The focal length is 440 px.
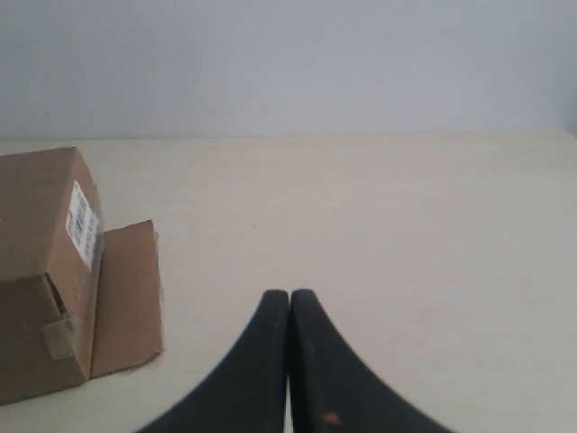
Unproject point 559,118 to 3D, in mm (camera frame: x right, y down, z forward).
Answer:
(403, -121, 665)

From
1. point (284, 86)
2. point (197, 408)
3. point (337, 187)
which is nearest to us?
point (197, 408)

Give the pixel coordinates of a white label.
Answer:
(84, 223)

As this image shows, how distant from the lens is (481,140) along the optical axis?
0.65 meters

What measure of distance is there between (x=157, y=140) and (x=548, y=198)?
533 mm

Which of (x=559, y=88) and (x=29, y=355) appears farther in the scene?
(x=559, y=88)

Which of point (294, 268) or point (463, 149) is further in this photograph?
point (463, 149)

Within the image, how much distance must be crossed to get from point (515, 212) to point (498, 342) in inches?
7.90

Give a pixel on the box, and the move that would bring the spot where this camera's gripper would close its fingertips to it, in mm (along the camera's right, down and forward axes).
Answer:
(35,271), offset (-146, 10, 142)

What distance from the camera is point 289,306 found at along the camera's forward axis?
104 millimetres

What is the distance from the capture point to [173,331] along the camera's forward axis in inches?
14.02

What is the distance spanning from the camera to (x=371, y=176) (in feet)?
1.87

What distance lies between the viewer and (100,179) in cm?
57.8

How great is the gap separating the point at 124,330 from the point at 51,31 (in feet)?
1.47

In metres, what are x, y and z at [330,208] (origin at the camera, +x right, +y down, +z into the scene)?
(0.049, 0.010, 0.507)

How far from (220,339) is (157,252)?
5.23 inches

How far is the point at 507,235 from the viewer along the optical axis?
0.45m

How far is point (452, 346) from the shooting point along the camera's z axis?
1.103 ft

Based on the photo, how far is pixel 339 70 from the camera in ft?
2.05
